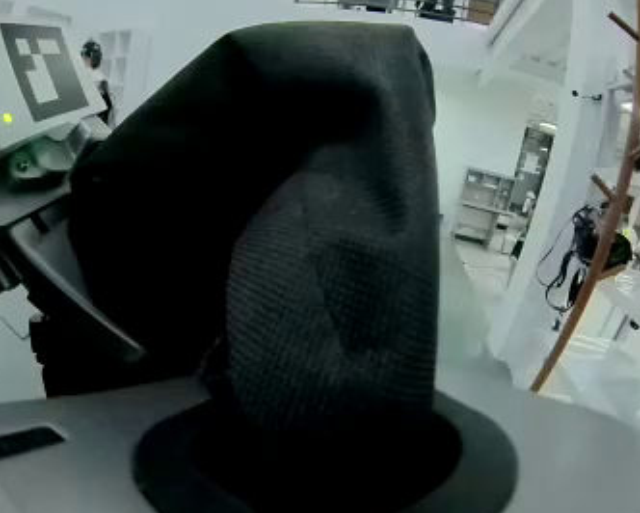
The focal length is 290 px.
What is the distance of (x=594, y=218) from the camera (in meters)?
0.943

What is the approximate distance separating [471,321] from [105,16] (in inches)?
195.05

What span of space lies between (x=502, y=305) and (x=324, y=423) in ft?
6.285

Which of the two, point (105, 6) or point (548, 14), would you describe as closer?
point (548, 14)

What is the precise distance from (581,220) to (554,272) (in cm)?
31.5

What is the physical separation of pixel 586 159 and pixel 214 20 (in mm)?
3636

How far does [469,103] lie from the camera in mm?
3780

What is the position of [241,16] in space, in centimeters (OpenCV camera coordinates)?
(-91.4, -259.6, 250.4)

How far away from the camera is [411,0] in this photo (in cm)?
311.6

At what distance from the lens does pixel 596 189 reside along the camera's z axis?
3.353 feet

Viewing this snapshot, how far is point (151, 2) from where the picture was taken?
2346 mm

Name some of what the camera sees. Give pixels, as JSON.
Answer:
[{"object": "coat rack", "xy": [631, 155]}]

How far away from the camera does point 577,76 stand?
38.29 inches

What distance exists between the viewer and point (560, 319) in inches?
49.22

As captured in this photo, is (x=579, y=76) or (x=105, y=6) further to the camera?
(x=105, y=6)

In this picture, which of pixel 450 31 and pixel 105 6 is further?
pixel 450 31

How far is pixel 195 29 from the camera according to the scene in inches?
100.96

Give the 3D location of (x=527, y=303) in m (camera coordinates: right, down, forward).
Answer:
(1.098, 0.286, 1.358)
